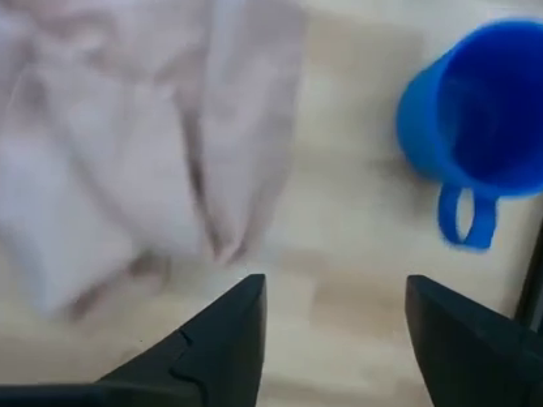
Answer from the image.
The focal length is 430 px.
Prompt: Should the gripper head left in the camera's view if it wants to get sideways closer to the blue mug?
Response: no

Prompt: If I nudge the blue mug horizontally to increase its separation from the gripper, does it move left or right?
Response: right

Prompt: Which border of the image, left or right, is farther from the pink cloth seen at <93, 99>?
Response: right

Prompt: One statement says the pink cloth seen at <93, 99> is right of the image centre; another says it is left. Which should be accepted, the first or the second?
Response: the second

